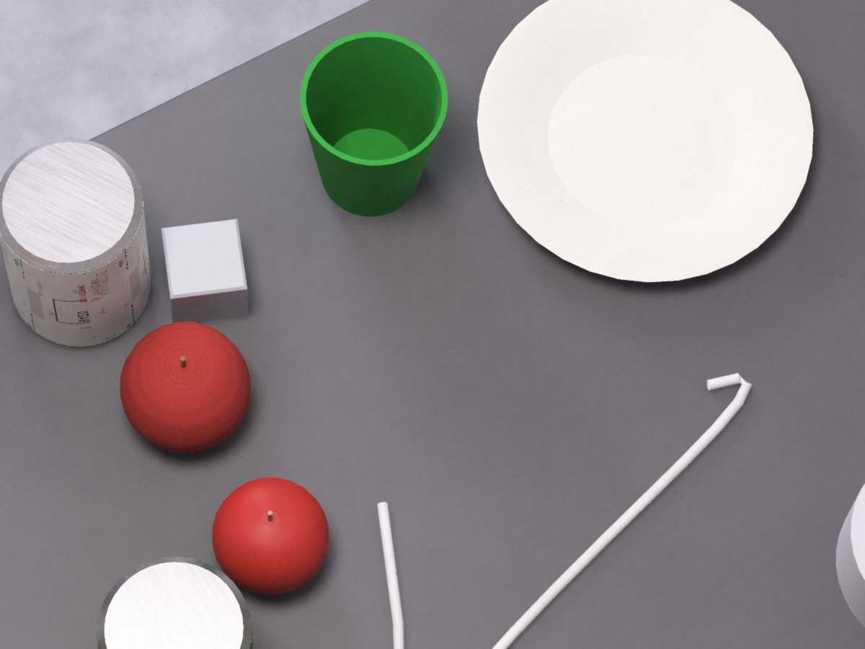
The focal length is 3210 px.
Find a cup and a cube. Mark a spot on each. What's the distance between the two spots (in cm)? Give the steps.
Cup: pixel (373, 119), depth ≈ 173.5 cm
Cube: pixel (205, 271), depth ≈ 167.0 cm
Offset in the image plane ≈ 12.0 cm
Depth offset = 173.5 − 167.0 = 6.5 cm
Total distance = √(offset in the image plane² + depth offset²) = √(12.0² + 6.5²) = 13.6 cm
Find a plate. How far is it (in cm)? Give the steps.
Position in the image: (645, 134)
Opposite edges: (479, 140), (812, 140)
Span in pixels = 812 − 479 = 333 px
Physical span ≈ 18.0 cm
Distance from the camera = focal length × physical span / span in pixels = 3210 × 18.0 / 333 = 173.5 cm
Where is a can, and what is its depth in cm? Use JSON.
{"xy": [75, 241], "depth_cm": 159.7}
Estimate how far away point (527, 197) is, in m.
1.72
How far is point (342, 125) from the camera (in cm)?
173.0
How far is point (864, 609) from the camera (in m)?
1.64
